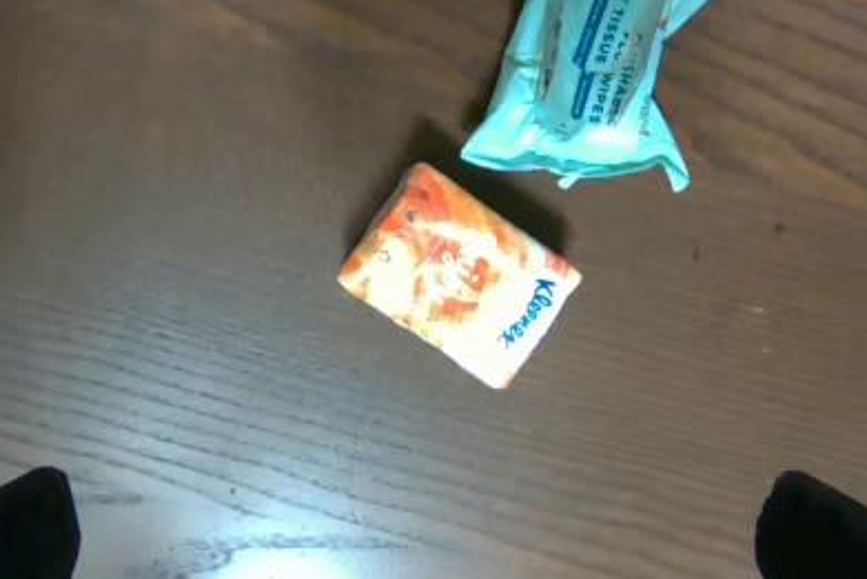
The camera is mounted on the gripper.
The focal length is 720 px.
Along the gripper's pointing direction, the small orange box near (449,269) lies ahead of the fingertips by 16 cm.
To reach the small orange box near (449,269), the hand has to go right.
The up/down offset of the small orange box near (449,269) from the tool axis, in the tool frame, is 4 cm down.
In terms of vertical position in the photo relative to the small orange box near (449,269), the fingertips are further down.
